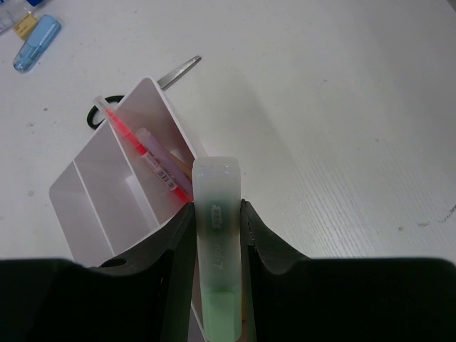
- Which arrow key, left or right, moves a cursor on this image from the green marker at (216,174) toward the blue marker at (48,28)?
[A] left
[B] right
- A
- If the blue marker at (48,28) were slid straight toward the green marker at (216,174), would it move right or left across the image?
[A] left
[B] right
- B
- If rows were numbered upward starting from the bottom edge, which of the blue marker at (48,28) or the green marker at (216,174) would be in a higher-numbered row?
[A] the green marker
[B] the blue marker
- B
